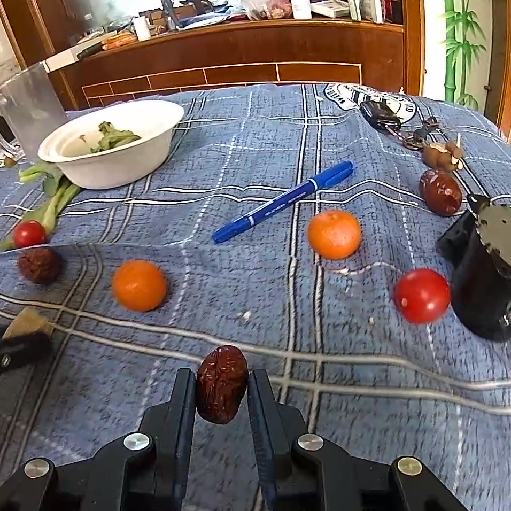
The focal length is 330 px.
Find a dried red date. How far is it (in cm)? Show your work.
Position in the image: (223, 371)
Endpoints: (219, 424), (224, 346)
Apparent size = √((224 − 219)² + (424 − 346)²) = 78 px
Actual size ≈ 3.0 cm
Distance from the camera = focal length × actual size / apparent size = 330 × 3.0 / 78 = 12.7 cm
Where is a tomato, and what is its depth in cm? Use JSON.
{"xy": [423, 294], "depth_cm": 14.2}
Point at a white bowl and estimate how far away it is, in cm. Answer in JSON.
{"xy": [119, 166], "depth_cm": 26.7}
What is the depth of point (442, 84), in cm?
57.6
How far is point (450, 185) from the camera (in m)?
0.186
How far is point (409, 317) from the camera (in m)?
0.149
